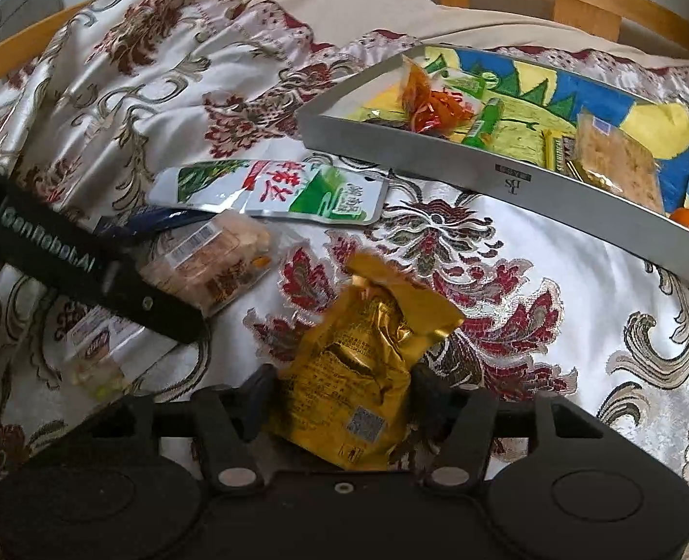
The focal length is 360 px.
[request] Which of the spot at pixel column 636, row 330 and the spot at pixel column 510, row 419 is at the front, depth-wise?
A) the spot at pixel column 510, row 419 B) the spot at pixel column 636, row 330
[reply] A)
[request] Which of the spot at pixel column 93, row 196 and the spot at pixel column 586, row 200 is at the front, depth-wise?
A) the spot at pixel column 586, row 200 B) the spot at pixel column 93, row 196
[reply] A)
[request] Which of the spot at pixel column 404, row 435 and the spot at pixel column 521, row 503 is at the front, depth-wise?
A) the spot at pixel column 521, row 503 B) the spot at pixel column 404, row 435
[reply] A)
